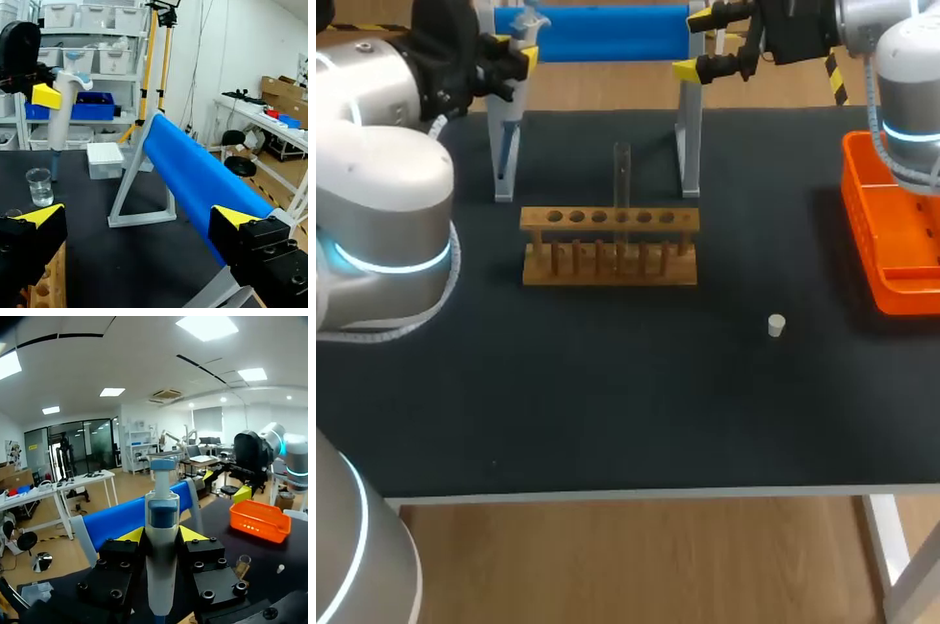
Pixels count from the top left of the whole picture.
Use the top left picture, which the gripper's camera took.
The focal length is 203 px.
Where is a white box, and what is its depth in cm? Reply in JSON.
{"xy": [105, 158], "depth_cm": 60.1}
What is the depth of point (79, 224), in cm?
42.6
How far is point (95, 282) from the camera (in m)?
0.289
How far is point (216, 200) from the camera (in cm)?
17.4
